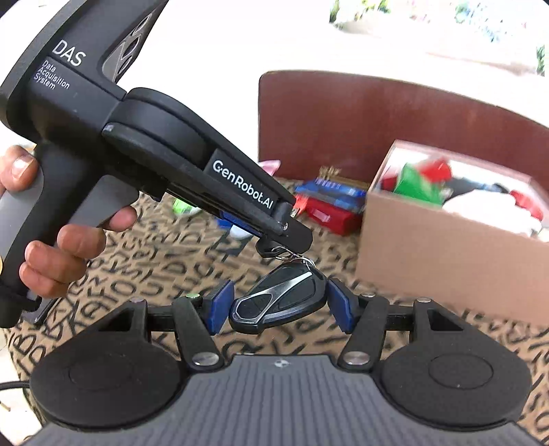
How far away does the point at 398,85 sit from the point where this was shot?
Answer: ~393 millimeters
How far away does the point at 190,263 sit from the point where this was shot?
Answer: ~320 millimeters
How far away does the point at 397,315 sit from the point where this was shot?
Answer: ~87 millimeters
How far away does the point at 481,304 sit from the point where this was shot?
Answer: ~220 millimeters
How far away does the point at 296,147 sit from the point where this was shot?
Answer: ~552 millimeters
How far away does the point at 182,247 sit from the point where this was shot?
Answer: ~351 millimeters
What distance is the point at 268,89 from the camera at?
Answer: ~521 millimeters
